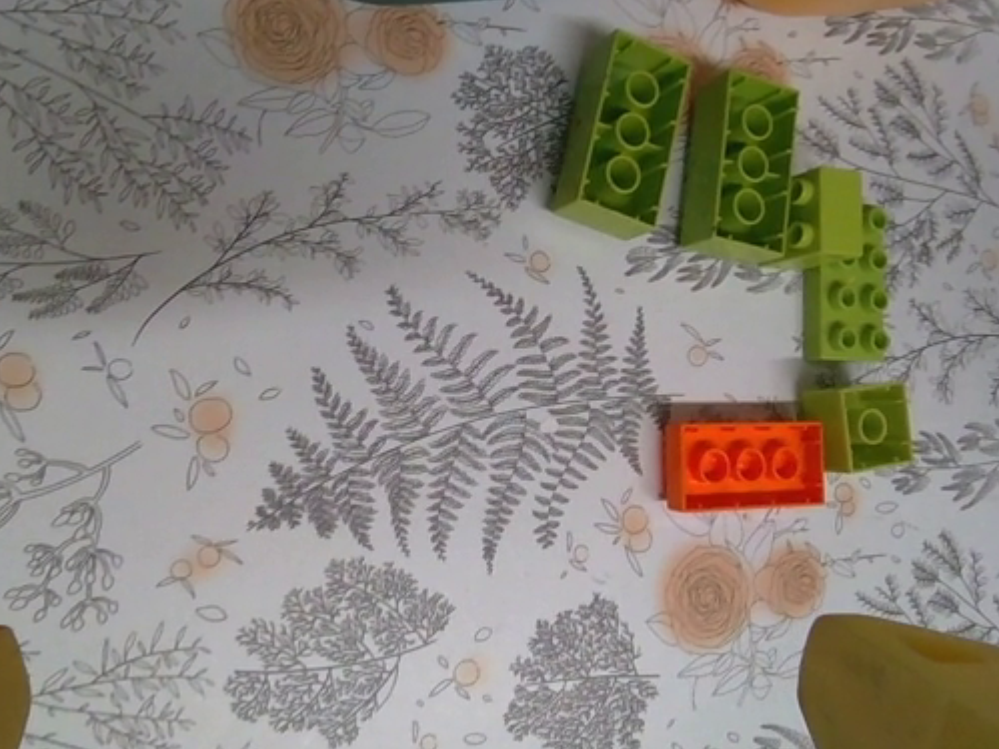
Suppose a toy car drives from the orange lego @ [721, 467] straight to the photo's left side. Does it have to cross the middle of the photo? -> yes
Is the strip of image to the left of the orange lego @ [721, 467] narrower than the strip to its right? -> no
